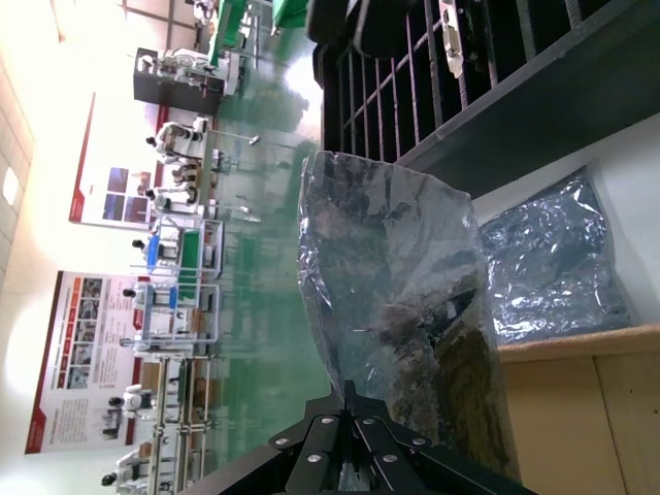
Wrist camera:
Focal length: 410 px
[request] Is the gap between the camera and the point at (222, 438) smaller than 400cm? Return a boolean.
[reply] False
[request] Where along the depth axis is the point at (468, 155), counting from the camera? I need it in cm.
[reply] 41.8cm
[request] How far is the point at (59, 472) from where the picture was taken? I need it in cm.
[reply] 611.5cm
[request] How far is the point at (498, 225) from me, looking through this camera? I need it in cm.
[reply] 49.0cm
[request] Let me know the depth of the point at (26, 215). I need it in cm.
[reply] 663.6cm
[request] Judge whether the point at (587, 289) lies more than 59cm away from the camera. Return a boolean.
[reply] False
